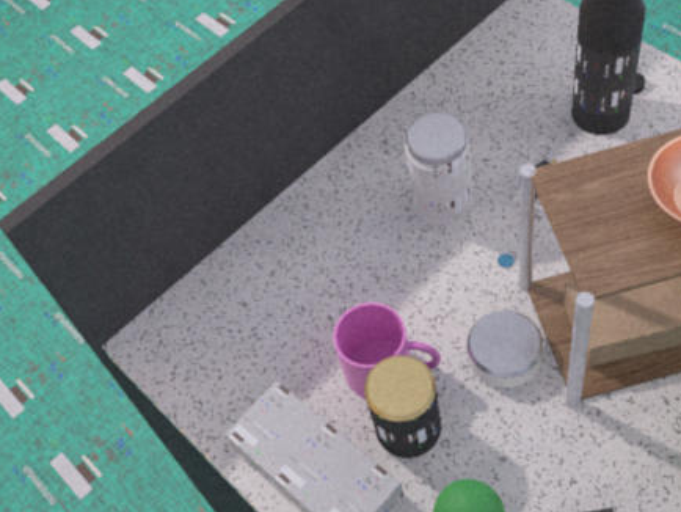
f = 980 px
**Which has the lower depth value, the spot at (564, 22) or the mug located at (372, 341)?**
mug located at (372, 341)

**farther from camera: the spot at (532, 3) or the bottle located at (609, 40)?**
spot at (532, 3)

**How far is the spot at (463, 490) from me, looking through this camera (centimetres)? Leave out the unit.**
98.7

**Say the depth of the spot at (201, 84). Give it in centimetres. Leave out the unit.**
107.9

**How much distance separates the camera from the spot at (600, 388) (centimetres)? Leave out the unit.**
109.2

**Which one is more distant from the lens: the spot at (378, 401) or the spot at (620, 87)?**
spot at (620, 87)

